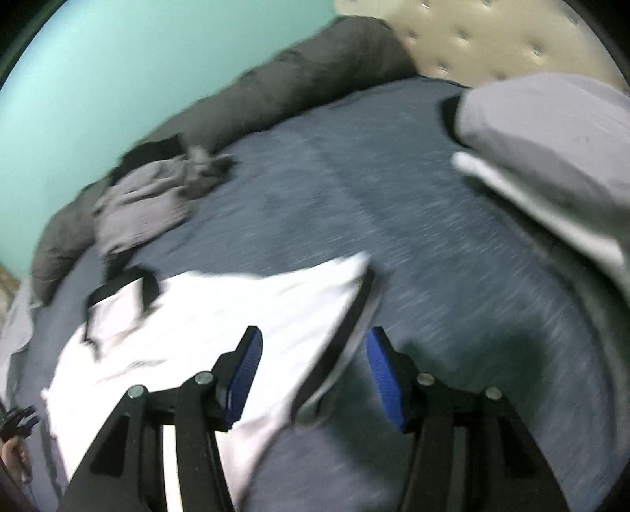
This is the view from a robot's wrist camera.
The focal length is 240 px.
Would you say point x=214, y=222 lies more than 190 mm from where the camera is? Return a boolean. True
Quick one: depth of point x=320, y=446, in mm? I'd estimate 131 mm.
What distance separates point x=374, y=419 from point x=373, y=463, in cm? roughly 3.1 cm
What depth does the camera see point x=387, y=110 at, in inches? 15.7 in.
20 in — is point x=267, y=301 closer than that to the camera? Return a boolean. True
